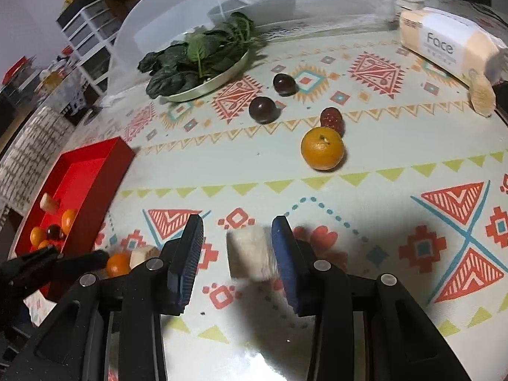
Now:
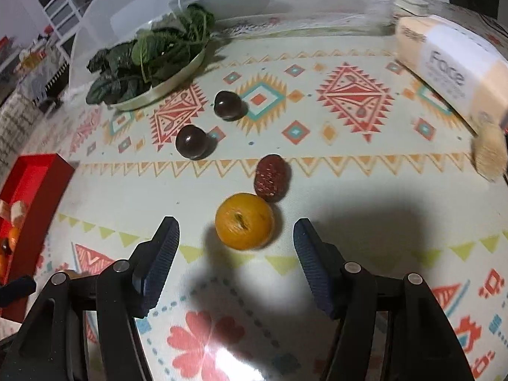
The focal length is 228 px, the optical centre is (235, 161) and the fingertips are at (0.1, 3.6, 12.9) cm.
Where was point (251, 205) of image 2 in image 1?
[328, 131]
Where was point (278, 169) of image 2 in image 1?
[336, 116]
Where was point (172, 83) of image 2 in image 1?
[226, 76]
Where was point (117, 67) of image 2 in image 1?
[176, 63]
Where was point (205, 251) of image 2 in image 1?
[291, 181]
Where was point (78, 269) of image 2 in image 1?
[154, 231]
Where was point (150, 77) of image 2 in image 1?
[207, 71]
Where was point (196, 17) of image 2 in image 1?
[240, 23]
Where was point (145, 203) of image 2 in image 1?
[223, 161]
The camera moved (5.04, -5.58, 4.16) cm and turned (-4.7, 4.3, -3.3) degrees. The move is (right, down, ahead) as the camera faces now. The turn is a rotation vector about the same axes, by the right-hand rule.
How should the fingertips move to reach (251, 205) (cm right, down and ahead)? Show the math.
Same point in image 1: (328, 131)
Lens distortion: small
Without the rotation = (328, 131) rotated by (4.7, -4.3, 3.3) degrees = (312, 118)
Parallax in y = 118 − 205 = -87 px
Pixels from centre = 118 − 161 = -43 px
Depth = (focal length × move down − pixels from centre × move ahead) ÷ parallax = (228 × (-5.58) − (-43) × 4.16) ÷ (-87) = (-1272.24 − (-178.88)) ÷ (-87) = -1093.36 ÷ (-87) = 12.6 cm
Right of the camera = (x − centre x) × depth ÷ focal length = (251 − 235) × 12.6 ÷ 228 = 0.9 cm
Down from the camera = (y − centre y) × depth ÷ focal length = (205 − 161) × 12.6 ÷ 228 = 2.4 cm
From the fingertips = (right, down, depth) − fingertips = (0.9, 2.4, 12.6) − (0.1, 3.6, 12.9) = (0.8, -1.2, -0.3) cm
If I closed now, would that point be between the fingertips? maybe
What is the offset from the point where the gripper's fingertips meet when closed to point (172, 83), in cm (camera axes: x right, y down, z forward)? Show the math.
Same point in image 1: (226, 76)
Lens distortion: too large to triangulate
Depth by eye ≈ 25.8 cm
Right of the camera ≈ -7.7 cm
Down from the camera ≈ -9.5 cm
From the fingertips = (right, down, depth) − fingertips = (-7.7, -9.5, 25.8) − (0.1, 3.6, 12.9) = (-7.8, -13.1, 12.9) cm
If I closed now, would that point be between the fingertips? no
